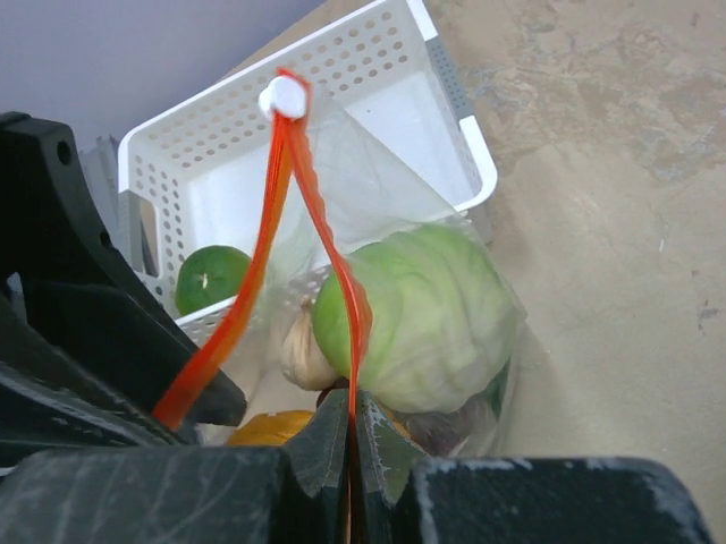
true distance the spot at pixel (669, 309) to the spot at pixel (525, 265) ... 0.097 metres
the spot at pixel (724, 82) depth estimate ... 0.364 metres
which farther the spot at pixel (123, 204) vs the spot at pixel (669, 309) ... the spot at pixel (123, 204)
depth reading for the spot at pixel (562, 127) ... 0.397 metres
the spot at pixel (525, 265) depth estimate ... 0.369 metres
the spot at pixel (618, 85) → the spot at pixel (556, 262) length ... 0.157 metres
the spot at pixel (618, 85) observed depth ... 0.392 metres
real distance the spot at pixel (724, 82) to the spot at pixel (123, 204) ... 0.486 metres
